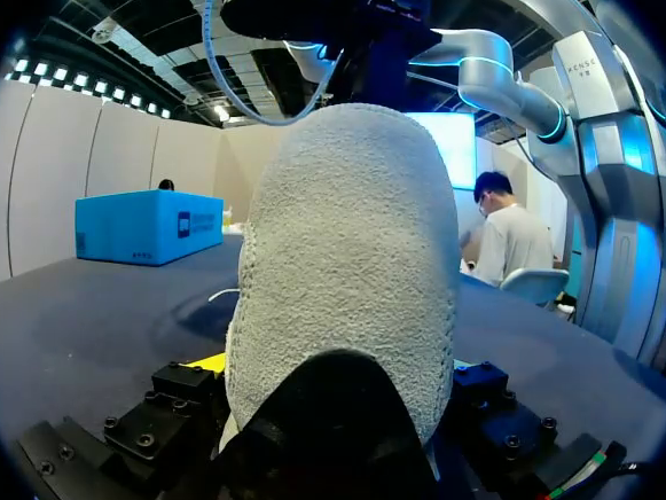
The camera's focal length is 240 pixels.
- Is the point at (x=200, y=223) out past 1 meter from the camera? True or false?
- false
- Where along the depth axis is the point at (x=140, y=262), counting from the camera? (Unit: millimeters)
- About 354 millimeters.
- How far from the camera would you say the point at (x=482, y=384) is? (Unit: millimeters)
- Depth: 60 millimeters.
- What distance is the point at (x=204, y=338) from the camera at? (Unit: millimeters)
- It's about 167 millimeters away.
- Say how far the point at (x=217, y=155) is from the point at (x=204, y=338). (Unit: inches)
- Around 110.3 inches, point to point.
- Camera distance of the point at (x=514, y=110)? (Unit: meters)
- I'd estimate 0.342 meters.
